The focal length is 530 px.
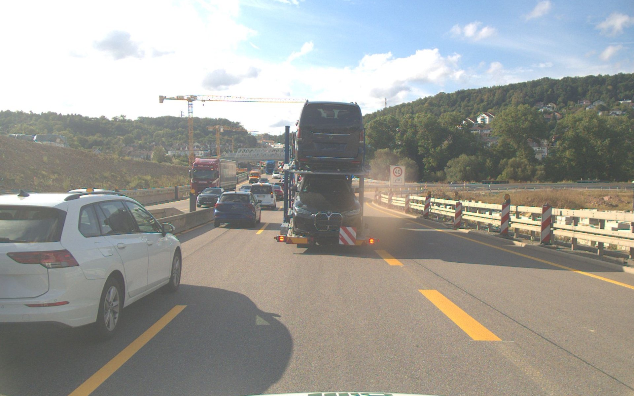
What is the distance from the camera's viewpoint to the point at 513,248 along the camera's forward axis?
616 inches

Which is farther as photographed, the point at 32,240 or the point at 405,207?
the point at 405,207

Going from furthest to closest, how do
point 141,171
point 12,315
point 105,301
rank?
point 141,171
point 105,301
point 12,315

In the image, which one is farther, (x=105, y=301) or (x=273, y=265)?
(x=273, y=265)

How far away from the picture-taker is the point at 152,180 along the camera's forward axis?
7185 cm

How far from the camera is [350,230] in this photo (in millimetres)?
13284

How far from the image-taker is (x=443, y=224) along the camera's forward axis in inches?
997

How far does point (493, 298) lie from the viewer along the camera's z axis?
8094mm

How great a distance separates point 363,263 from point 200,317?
5.81 metres

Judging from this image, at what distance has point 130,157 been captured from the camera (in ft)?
250

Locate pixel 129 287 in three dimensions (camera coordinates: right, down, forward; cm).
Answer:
(-214, 99, 595)

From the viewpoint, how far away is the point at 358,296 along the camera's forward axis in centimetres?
799

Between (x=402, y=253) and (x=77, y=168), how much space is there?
46124 millimetres

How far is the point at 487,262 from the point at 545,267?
1.27 metres

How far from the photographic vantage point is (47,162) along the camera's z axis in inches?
1761

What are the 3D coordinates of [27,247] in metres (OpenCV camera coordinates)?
(-2.42, 0.42, 4.38)

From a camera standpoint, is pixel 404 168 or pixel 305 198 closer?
pixel 305 198

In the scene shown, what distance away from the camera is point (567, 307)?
7.49 metres

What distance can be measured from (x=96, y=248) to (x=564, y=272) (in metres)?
9.24

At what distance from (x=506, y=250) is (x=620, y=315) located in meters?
7.96

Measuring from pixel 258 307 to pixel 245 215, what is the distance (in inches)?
560

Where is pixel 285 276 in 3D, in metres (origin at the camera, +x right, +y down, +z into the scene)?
(-0.68, 1.43, 9.78)

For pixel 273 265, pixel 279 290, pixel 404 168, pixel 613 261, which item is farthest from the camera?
pixel 404 168
